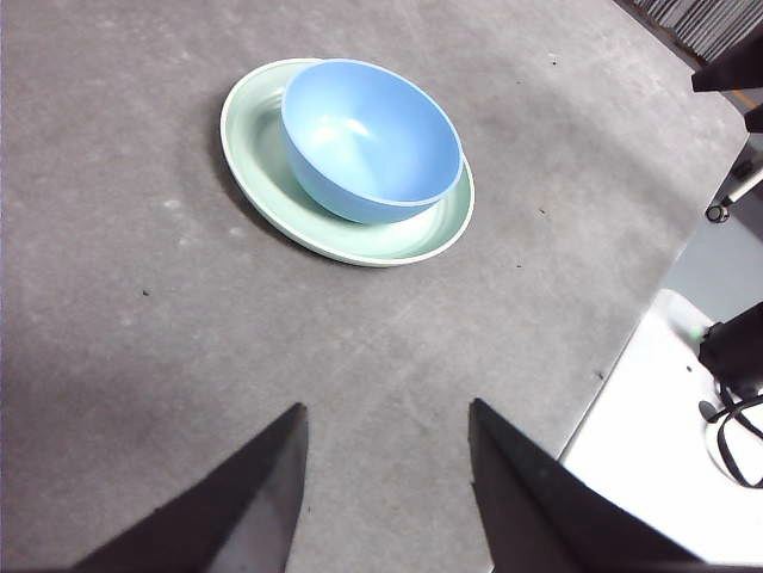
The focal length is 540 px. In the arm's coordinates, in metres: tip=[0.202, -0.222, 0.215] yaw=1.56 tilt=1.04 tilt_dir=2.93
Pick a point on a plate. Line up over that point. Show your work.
Plate: pixel (256, 133)
Spot straight below the gripper: (265, 572)
Error right in the image ≈ -0.051 m
Error up in the image ≈ 0.290 m
Image right, in the arm's axes = (cos(yaw), sin(yaw)) = (cos(1.56), sin(1.56)) = (0.011, 1.000)
Image up, in the arm's axes = (-sin(yaw), cos(yaw)) = (-1.000, 0.011)
Move = error right * image right + error up * image up = -0.051 * (0.011, 1.000) + 0.290 * (-1.000, 0.011) = (-0.291, -0.048) m
Target = tip + move = (0.202, -0.222) + (-0.291, -0.048) = (-0.089, -0.270) m
Distance to move = sqrt((-0.291)^2 + (-0.048)^2) = 0.295 m
Lined up already (within 0.02 m)? 0.295 >= 0.02, so no
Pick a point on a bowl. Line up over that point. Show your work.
Bowl: pixel (371, 136)
Spot straight below the gripper: (265, 572)
Error right in the image ≈ 0.038 m
Error up in the image ≈ 0.320 m
Image right, in the arm's axes = (cos(yaw), sin(yaw)) = (cos(1.56), sin(1.56)) = (0.011, 1.000)
Image up, in the arm's axes = (-sin(yaw), cos(yaw)) = (-1.000, 0.011)
Move = error right * image right + error up * image up = 0.038 * (0.011, 1.000) + 0.320 * (-1.000, 0.011) = (-0.320, 0.042) m
Target = tip + move = (0.202, -0.222) + (-0.320, 0.042) = (-0.118, -0.180) m
Distance to move = sqrt((-0.320)^2 + 0.042^2) = 0.323 m
Lined up already (within 0.02 m)? 0.323 >= 0.02, so no
